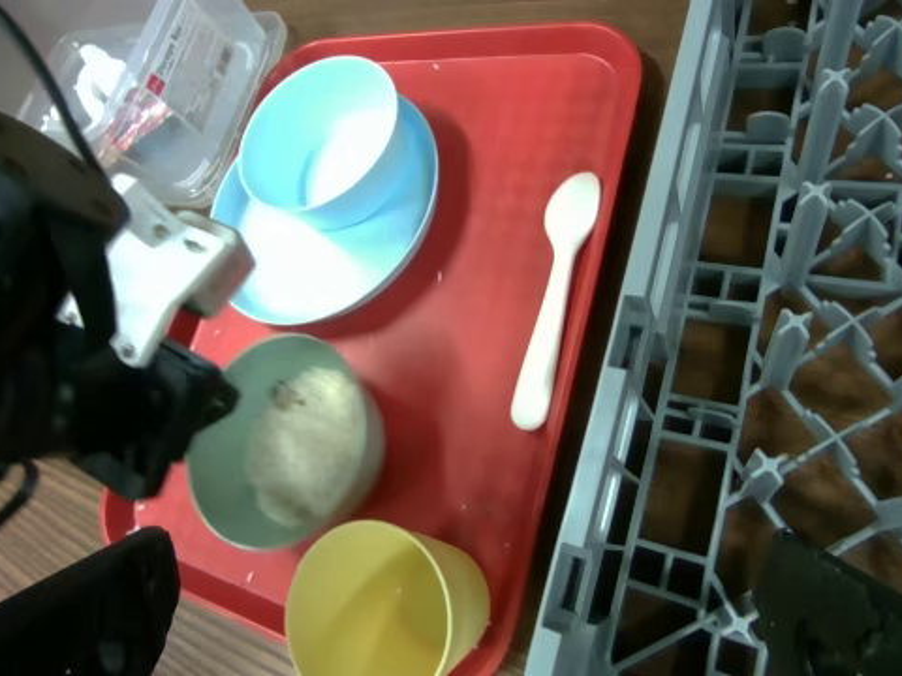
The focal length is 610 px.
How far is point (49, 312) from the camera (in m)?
0.204
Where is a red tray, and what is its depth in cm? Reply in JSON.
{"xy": [523, 92], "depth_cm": 40.3}
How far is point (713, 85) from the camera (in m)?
0.291
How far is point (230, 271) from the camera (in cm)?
27.5
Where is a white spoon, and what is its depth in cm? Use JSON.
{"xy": [574, 205], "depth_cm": 35.5}
